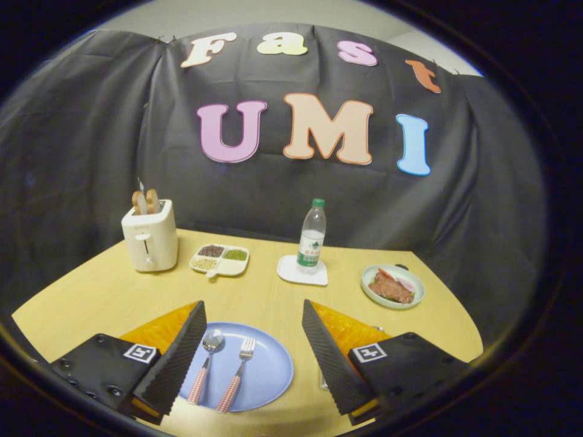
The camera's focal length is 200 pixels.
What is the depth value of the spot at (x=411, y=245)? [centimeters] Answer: 76.3 centimetres
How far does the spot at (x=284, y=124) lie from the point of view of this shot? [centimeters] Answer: 63.5 centimetres
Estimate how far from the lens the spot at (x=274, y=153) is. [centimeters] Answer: 67.4 centimetres
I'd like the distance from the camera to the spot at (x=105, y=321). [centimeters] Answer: 21.1 centimetres
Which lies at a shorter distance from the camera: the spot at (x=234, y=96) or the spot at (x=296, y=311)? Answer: The spot at (x=296, y=311)
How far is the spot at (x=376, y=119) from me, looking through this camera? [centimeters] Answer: 60.9 centimetres
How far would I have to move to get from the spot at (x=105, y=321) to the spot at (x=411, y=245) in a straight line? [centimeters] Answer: 107.1 centimetres
